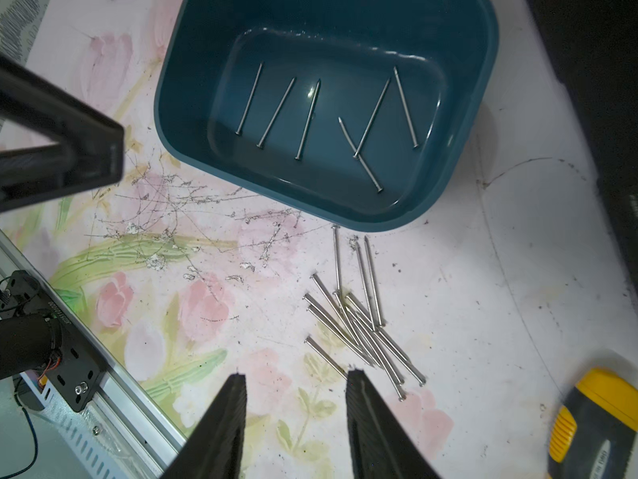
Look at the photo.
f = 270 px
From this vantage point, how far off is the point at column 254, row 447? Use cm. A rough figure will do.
Its depth is about 27 cm.
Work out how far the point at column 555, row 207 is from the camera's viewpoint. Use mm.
Roughly 220 mm.
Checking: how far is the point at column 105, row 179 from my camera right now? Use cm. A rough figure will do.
It's about 9 cm away.
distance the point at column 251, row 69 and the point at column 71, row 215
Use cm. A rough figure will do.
Best guess: 30 cm.
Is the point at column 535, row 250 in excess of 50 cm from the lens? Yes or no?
No.
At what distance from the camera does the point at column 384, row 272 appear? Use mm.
Approximately 246 mm.
